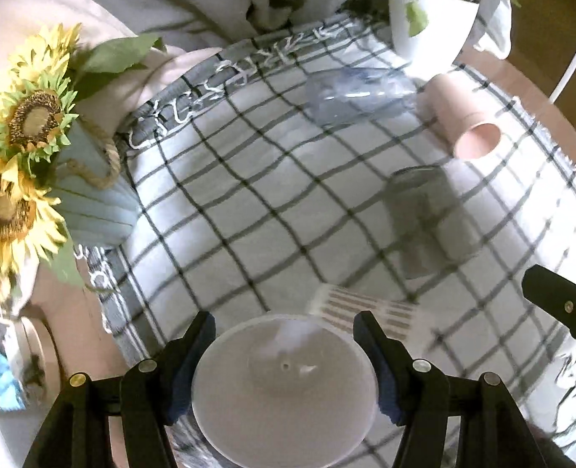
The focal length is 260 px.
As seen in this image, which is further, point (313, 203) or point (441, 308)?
point (313, 203)

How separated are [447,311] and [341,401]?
20.4cm

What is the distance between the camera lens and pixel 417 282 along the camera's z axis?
0.23m

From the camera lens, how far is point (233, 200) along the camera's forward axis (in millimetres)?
287

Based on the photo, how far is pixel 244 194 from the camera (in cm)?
28.7

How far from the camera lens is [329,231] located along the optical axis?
259mm

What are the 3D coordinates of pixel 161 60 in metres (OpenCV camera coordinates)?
(-0.193, -0.273, 0.300)

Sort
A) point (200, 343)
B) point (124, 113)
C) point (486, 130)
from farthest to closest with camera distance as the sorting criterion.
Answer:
point (124, 113), point (486, 130), point (200, 343)

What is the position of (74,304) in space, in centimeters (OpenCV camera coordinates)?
(-33.0, 10.4, 28.7)

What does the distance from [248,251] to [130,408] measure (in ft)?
0.72

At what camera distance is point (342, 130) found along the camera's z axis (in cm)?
29.7

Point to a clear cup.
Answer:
[285, 397]

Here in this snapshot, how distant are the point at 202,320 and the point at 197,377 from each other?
0.088 ft

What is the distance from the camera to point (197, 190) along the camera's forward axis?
0.30 meters

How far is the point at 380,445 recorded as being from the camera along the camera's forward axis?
0.18 m

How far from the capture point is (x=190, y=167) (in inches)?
12.33
